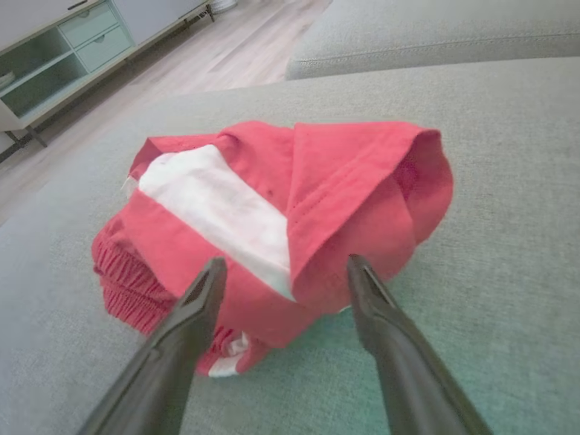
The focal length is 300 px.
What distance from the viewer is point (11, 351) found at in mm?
226

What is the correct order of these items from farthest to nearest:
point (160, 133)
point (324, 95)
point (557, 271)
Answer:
1. point (160, 133)
2. point (324, 95)
3. point (557, 271)

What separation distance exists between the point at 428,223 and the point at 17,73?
97.69 inches

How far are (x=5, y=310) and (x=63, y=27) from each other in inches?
87.13

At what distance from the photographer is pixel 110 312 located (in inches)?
6.34

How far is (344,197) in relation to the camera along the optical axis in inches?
4.56

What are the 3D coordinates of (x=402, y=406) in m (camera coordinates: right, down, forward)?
(0.024, 0.041, 0.061)

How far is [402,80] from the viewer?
32.5 centimetres

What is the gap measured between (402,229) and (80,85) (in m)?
2.406

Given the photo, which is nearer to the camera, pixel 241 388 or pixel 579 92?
pixel 241 388

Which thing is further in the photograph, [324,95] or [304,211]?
[324,95]

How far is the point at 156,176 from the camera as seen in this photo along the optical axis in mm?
147

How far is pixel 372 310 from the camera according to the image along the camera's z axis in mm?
81

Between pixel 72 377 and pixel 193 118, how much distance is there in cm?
32.6

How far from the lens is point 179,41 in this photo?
264.8 centimetres

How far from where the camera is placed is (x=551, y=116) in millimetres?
214

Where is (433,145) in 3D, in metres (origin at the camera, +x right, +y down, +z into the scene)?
(0.059, -0.029, 0.127)

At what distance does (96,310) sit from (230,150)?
0.569 ft

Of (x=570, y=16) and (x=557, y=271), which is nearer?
(x=557, y=271)

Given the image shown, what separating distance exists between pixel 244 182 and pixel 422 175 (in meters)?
0.079

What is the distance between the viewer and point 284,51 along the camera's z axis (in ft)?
5.556

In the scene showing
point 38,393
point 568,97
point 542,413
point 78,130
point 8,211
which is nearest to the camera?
point 542,413

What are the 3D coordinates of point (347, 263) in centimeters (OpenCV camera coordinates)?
(2.0, 1.6, 10.3)
